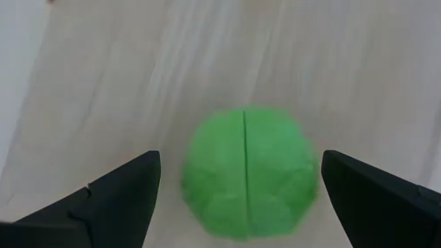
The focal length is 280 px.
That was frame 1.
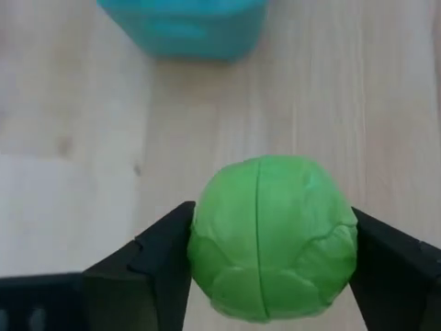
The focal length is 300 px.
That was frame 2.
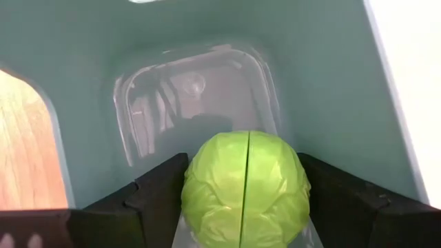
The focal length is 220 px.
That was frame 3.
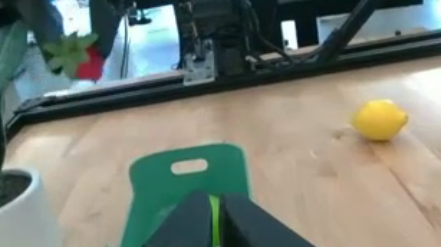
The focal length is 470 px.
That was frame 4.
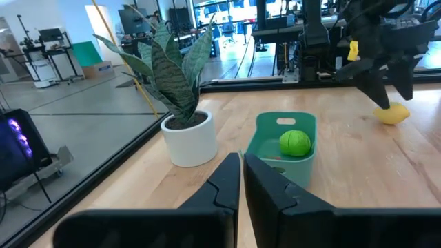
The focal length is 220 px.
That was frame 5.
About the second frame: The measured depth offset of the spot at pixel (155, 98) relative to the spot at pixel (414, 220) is 3.3 cm.
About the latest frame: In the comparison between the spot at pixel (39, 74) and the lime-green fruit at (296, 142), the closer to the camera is the lime-green fruit at (296, 142).
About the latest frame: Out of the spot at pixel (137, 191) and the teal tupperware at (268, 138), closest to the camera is the spot at pixel (137, 191).
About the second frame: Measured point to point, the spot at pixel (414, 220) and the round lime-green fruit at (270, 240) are 14.0 cm apart.
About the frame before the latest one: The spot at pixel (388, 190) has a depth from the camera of 42.3 cm.
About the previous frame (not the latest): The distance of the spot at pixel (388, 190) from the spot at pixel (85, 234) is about 27.9 cm.
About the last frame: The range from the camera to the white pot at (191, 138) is 37.5 cm.
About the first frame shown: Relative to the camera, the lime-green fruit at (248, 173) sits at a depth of 9.1 cm.
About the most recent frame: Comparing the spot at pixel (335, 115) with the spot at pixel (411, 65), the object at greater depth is the spot at pixel (335, 115).
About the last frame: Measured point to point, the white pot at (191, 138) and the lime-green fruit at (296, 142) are 17.2 cm apart.
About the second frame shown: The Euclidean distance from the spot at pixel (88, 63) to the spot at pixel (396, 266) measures 21.7 cm.
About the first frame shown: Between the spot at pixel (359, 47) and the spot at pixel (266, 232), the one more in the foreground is the spot at pixel (266, 232).
